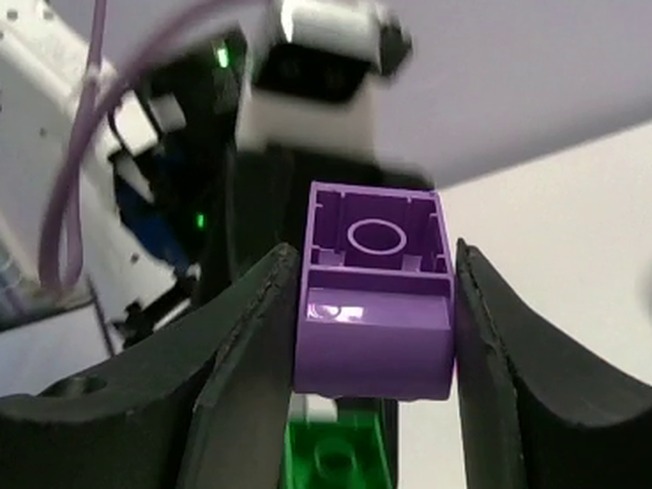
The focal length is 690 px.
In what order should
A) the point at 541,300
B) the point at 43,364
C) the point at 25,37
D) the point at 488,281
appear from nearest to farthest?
the point at 488,281 < the point at 25,37 < the point at 541,300 < the point at 43,364

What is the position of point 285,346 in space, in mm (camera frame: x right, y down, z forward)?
(-7, 19, 131)

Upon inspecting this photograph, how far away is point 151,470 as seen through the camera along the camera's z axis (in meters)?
0.07

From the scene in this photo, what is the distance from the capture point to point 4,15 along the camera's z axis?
1.504 feet

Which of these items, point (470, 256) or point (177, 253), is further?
point (177, 253)

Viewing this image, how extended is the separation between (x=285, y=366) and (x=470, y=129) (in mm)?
814

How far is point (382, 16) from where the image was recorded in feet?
0.84

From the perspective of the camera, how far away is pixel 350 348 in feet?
0.45

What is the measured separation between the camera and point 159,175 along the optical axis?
1.283 ft

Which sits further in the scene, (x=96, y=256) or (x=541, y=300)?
(x=541, y=300)

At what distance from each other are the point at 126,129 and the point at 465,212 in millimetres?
511

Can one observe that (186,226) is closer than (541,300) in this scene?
Yes

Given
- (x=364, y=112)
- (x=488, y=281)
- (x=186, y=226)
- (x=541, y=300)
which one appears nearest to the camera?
(x=488, y=281)

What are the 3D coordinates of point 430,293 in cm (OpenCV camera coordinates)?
(2.2, 1.0, 14.5)

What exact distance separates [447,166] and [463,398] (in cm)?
82.0

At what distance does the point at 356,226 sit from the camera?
16.0 centimetres

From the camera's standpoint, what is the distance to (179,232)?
38.4 centimetres

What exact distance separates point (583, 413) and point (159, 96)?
29.6 centimetres

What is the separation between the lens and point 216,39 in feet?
1.06

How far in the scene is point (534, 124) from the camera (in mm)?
906

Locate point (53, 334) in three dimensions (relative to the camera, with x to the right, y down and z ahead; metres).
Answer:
(-0.323, 0.106, 0.882)

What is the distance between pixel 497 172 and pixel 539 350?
845 mm

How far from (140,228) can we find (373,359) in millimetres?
306
